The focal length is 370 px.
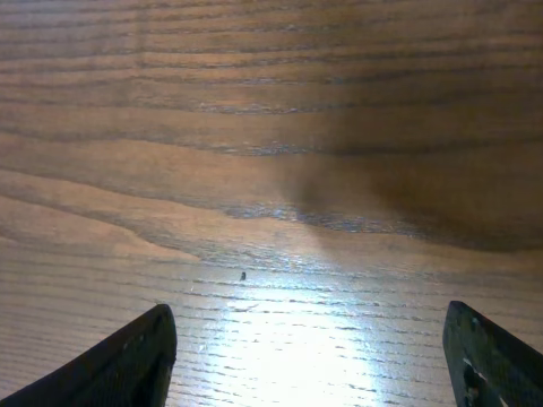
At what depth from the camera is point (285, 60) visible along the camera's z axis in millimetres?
146

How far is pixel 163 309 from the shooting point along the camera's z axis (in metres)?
0.092

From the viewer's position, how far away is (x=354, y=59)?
0.452 feet

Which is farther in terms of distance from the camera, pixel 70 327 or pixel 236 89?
pixel 70 327

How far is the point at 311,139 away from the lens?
0.474ft

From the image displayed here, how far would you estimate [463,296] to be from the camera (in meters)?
0.130

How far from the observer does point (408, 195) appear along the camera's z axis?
0.440 feet

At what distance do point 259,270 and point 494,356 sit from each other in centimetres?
10.0

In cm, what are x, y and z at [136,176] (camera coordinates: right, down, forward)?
(-6.0, -1.2, 17.0)

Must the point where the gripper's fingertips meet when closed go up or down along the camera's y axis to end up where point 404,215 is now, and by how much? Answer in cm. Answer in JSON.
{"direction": "up", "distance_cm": 3.0}

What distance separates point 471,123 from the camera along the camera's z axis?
0.414ft

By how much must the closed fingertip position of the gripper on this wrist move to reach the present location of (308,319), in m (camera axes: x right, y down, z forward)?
(0.007, 0.013, 0.055)

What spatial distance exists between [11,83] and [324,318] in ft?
0.609

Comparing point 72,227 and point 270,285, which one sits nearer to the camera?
point 270,285

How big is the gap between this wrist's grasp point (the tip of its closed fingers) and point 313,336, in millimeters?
58

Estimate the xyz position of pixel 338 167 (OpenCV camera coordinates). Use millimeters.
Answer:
(27, -14, 142)

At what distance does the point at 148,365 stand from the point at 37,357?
5.84 inches

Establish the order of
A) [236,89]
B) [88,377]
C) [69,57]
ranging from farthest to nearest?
[69,57] > [236,89] > [88,377]

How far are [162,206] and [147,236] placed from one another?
16mm

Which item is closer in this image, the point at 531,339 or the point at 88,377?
the point at 88,377

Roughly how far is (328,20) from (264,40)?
0.088 ft

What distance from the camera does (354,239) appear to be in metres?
0.142

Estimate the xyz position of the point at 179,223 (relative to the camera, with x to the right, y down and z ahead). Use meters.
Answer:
(-0.040, 0.009, 0.165)

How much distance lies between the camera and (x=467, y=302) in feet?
0.426

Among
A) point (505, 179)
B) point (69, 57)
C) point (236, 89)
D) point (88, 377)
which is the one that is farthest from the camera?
point (69, 57)

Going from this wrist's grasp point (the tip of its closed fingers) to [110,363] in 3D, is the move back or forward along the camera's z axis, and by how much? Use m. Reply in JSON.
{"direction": "back", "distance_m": 0.026}

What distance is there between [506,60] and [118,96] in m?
0.159
